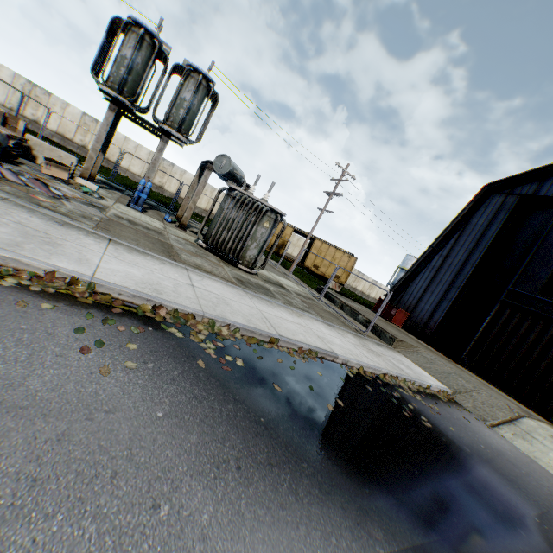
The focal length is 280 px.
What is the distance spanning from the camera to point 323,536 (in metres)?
2.44

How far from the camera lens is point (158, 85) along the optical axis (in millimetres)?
11844

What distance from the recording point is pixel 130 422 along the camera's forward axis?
2527 millimetres

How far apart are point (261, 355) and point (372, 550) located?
3.14 meters

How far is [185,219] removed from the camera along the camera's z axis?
45.3 feet

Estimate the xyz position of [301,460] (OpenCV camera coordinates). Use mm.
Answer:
(284, 2117, 3188)

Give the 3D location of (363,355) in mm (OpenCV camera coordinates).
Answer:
(2679, 2439, 8531)

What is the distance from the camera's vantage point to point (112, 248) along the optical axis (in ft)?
19.8

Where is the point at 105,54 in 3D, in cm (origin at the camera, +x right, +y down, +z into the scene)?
(-714, -931, 1157)

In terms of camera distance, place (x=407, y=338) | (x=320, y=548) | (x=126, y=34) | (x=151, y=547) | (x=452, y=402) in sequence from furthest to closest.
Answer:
(x=407, y=338), (x=126, y=34), (x=452, y=402), (x=320, y=548), (x=151, y=547)

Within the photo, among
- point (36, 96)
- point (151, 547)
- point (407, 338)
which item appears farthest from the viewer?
point (36, 96)

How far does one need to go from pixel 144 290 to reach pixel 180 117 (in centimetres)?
1046

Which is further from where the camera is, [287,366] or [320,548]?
[287,366]

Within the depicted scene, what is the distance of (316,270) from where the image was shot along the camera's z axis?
30.2 metres

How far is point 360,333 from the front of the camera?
12.2 metres

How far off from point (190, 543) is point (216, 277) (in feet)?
22.2

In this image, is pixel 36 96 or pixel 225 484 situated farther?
pixel 36 96

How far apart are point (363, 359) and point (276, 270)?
10.6 meters

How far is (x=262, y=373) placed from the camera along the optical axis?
4.63 metres

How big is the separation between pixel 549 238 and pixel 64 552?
20.7 metres

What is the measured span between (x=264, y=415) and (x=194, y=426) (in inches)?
42.0

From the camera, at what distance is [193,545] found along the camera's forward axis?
1.89 metres

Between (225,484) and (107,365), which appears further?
(107,365)
